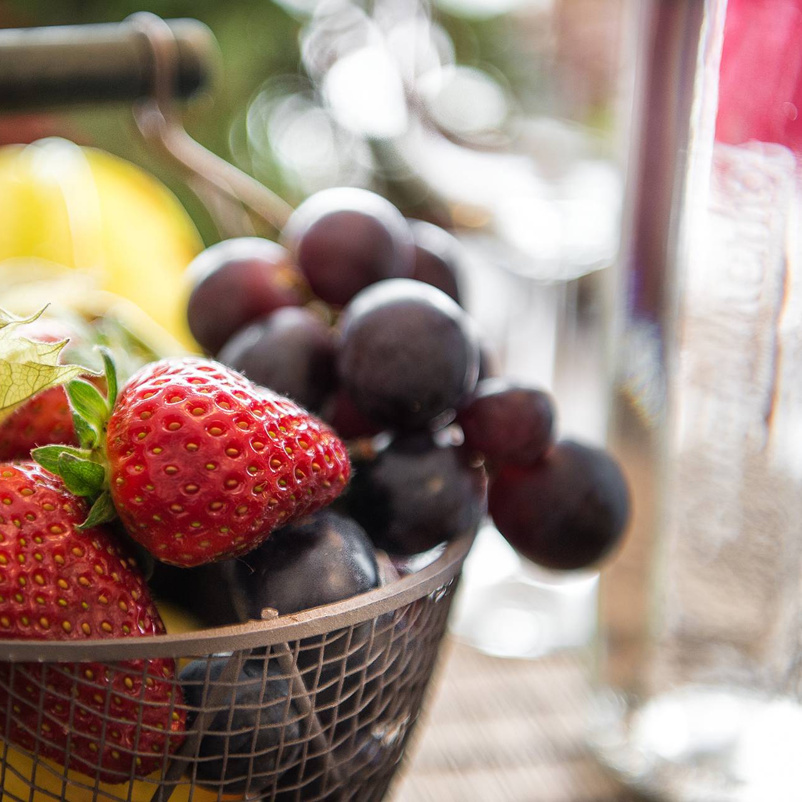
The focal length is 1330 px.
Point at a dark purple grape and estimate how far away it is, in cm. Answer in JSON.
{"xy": [302, 566], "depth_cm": 18.2}
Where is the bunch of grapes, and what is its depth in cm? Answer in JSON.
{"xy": [401, 383], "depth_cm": 20.3}
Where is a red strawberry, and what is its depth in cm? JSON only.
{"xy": [25, 595], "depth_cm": 16.9}
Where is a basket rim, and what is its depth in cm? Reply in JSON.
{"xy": [79, 647], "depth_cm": 16.0}
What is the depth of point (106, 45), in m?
0.237
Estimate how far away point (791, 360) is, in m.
0.229
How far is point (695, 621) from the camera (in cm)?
24.3
